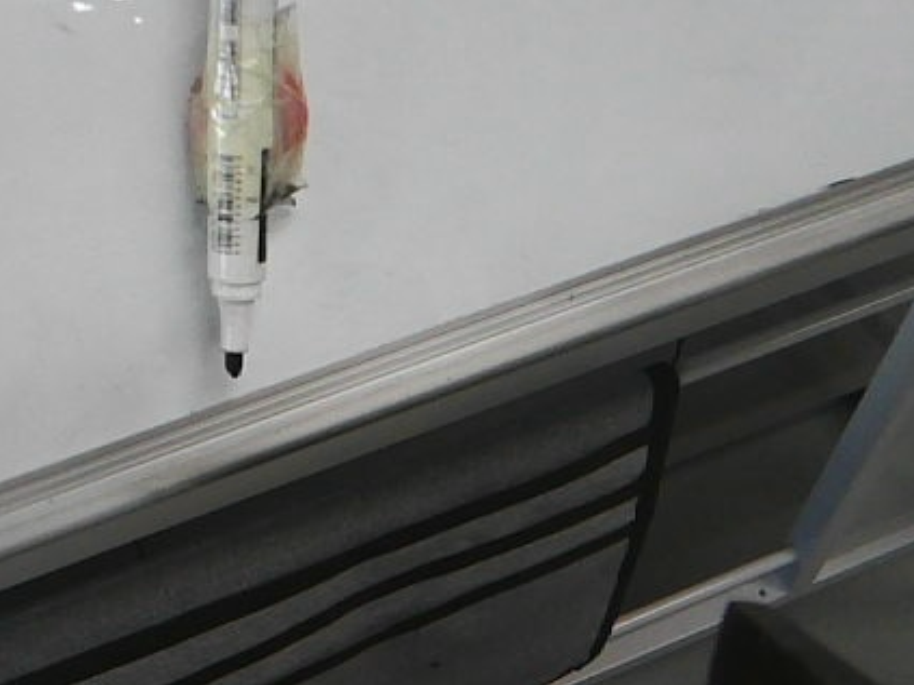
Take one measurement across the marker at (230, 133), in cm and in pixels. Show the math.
Actual size ≈ 1.6 cm
Edge pixels: (206, 133), (273, 135)
Size in pixels = √((273 − 206)² + (135 − 133)²) = 67 px
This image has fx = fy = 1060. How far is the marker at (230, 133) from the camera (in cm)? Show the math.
Distance from the camera = focal length × actual size ÷ size in pixels = 1060 × 1.6 ÷ 67 = 25.3 cm
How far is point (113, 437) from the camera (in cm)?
28.5
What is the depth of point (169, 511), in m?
0.30
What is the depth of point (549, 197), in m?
0.30
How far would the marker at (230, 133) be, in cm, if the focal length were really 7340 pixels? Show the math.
Distance from the camera = focal length × actual size ÷ size in pixels = 7340 × 1.6 ÷ 67 = 175.3 cm
